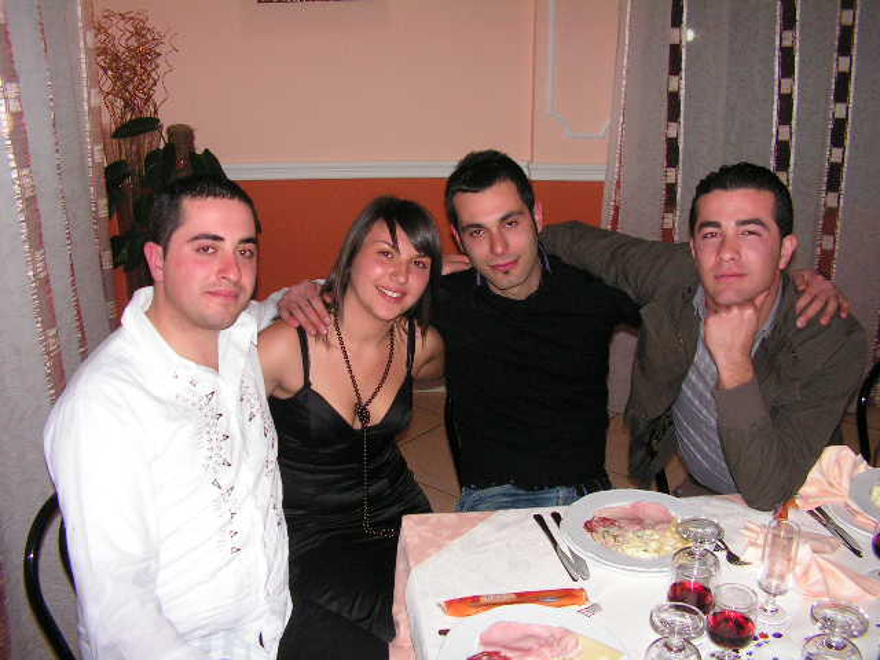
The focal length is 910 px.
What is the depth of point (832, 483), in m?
1.545
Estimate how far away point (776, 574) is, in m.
1.287
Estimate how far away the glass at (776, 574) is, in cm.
131.2
